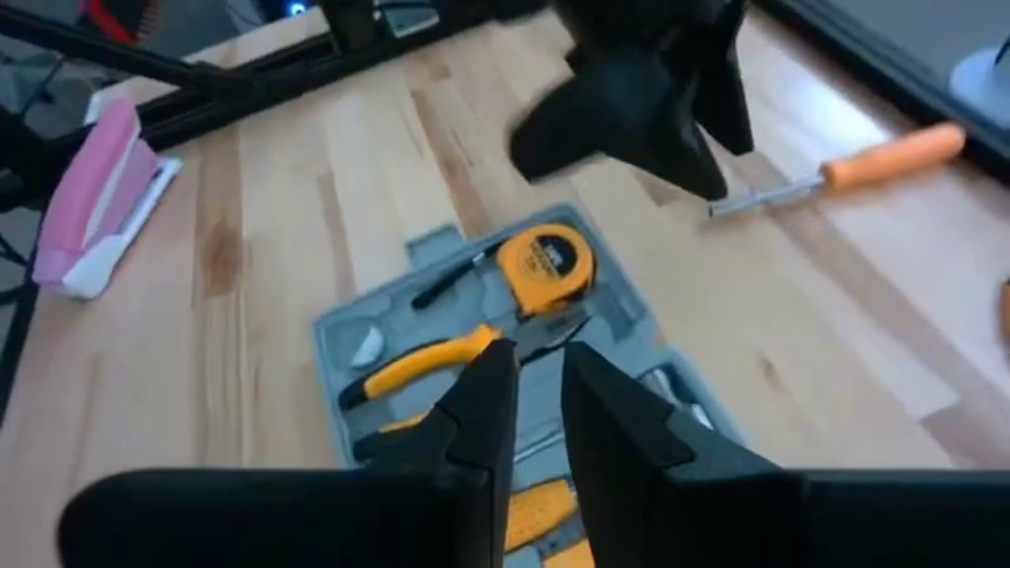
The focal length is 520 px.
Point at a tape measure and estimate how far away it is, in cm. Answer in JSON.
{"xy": [545, 257], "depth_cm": 34.2}
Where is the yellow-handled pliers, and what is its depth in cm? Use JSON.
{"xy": [545, 330], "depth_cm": 32.1}
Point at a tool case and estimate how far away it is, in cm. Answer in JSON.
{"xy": [475, 302], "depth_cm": 35.0}
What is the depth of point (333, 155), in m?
0.491
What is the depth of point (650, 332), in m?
0.302
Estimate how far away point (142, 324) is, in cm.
42.0
